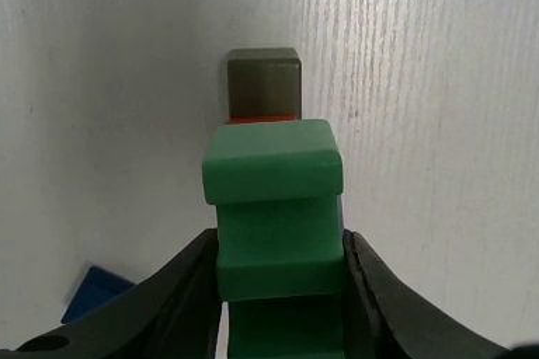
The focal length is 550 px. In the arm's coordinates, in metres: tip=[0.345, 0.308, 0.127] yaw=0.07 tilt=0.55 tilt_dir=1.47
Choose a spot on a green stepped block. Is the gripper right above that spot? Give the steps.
Green stepped block: at (281, 337)
Going straight down, the gripper lands at: (284, 241)
Offset right in the picture ≈ -0.002 m
Offset up in the picture ≈ -0.018 m
Picture right, in the arm's axes = (cos(yaw), sin(yaw)) = (cos(0.07), sin(0.07)) = (0.998, 0.070)
Picture up, in the arm's axes = (-sin(yaw), cos(yaw)) = (-0.070, 0.998)
Move = offset right * picture right + offset up * picture up = -0.002 * (0.998, 0.070) + (-0.018) * (-0.070, 0.998) = (-0.001, -0.018) m
Goal = tip + move = (0.345, 0.308) + (-0.001, -0.018) = (0.344, 0.290) m
Length of the move = sqrt((-0.001)^2 + (-0.018)^2) = 0.018 m
Lined up (within 0.02 m)? 0.018 < 0.02, so yes
